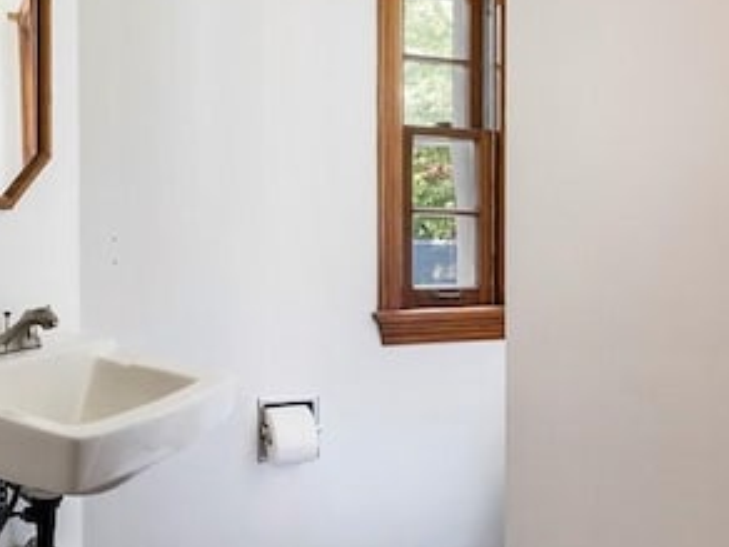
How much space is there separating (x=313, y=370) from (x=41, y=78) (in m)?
0.98

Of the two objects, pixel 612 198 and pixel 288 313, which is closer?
pixel 612 198

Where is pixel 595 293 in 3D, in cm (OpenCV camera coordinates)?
(21, 2, 70)

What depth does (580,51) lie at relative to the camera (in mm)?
715

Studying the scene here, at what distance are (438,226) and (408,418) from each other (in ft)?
1.83

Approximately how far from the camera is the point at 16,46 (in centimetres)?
136

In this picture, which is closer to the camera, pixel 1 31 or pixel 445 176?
pixel 1 31

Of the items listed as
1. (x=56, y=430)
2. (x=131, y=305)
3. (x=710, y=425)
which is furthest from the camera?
(x=131, y=305)

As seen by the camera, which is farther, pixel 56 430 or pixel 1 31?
pixel 1 31

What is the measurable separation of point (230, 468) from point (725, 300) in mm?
1399

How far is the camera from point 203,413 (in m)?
1.22

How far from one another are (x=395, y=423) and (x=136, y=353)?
2.50ft

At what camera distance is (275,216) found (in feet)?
5.86

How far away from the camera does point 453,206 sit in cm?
211

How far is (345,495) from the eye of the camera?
191 centimetres

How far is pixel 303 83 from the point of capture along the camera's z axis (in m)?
1.81

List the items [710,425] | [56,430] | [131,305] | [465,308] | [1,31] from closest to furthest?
[710,425]
[56,430]
[1,31]
[131,305]
[465,308]

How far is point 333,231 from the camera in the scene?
1.87m

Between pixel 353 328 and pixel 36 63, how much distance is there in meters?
1.03

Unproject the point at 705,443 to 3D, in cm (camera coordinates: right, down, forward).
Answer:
(27, 14, 61)

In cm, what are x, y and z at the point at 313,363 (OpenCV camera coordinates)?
(-15, 24, 185)

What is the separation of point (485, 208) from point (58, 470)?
149cm

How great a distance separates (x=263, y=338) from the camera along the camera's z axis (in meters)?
1.78
